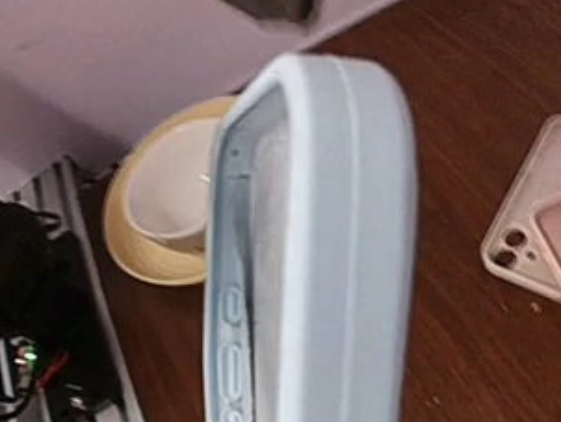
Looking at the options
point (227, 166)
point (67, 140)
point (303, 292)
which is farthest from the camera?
point (67, 140)

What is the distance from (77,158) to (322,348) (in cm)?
68.6

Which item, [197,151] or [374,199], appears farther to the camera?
[197,151]

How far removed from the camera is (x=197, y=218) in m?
0.51

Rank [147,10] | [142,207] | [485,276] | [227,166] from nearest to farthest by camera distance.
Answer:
1. [227,166]
2. [485,276]
3. [142,207]
4. [147,10]

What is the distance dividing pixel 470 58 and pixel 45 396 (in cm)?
48.2

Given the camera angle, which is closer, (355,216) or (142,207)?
(355,216)

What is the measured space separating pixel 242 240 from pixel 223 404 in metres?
0.04

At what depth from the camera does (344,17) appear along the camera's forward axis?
0.67 metres

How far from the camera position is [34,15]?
0.57 metres

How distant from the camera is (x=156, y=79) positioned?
0.67 meters

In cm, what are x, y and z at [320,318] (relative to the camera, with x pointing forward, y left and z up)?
(5.3, -0.3, -0.9)

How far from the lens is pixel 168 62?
0.66 meters

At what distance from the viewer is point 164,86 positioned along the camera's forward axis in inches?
26.67

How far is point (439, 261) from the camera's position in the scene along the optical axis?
447 mm

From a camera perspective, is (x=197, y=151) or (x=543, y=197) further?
(x=197, y=151)

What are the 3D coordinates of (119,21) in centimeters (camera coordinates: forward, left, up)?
(61.1, 16.4, 19.4)

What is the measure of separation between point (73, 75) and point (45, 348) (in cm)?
28.4

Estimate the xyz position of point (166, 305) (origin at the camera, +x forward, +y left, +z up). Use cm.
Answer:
(51.4, 9.5, -7.7)

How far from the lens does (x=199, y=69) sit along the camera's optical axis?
68.1 cm

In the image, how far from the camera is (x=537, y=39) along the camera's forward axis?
54.1 centimetres

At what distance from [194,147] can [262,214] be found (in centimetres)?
41.8

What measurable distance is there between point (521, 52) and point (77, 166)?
0.48 metres
